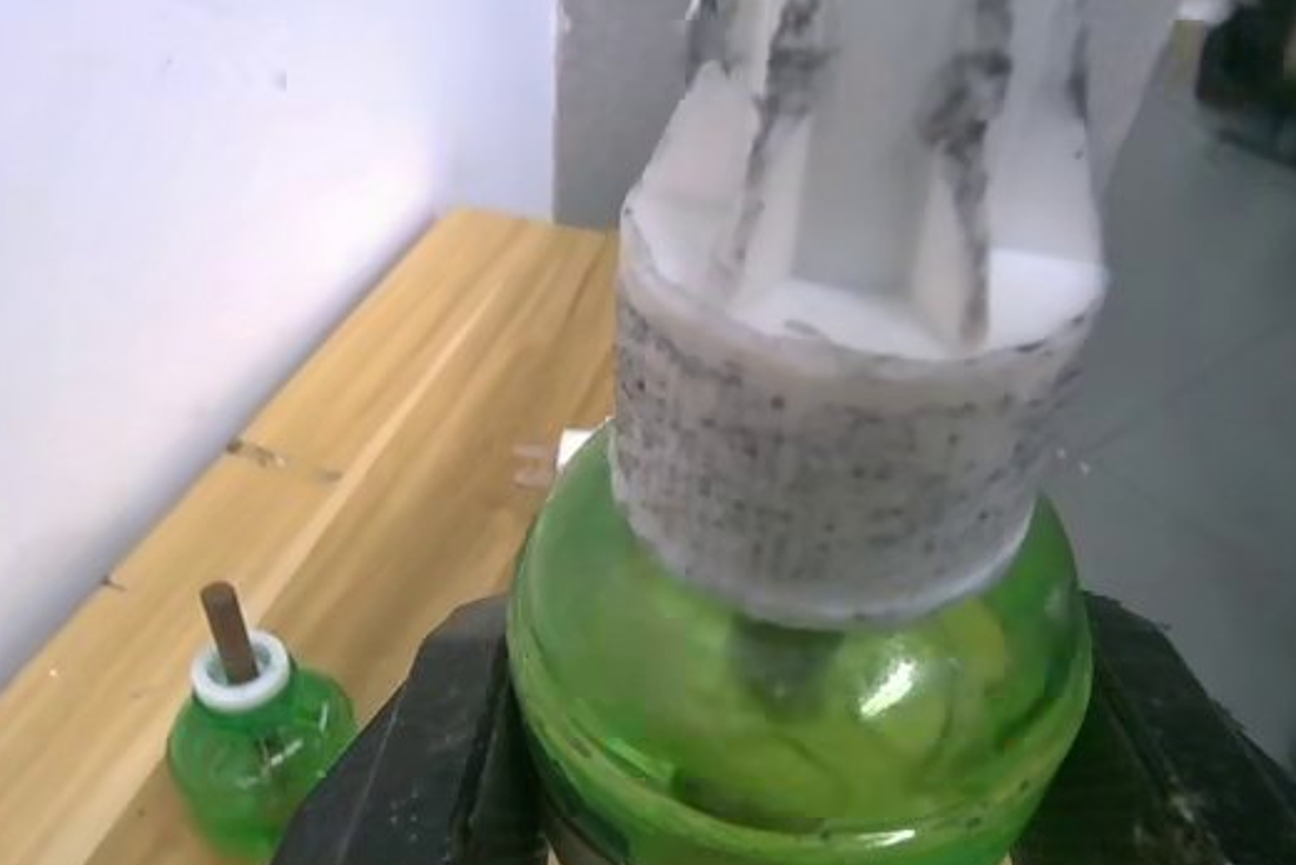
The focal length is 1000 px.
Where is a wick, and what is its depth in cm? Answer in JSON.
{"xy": [220, 626], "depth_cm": 22.6}
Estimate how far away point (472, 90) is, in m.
0.551
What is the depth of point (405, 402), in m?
0.397
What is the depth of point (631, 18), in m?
0.664
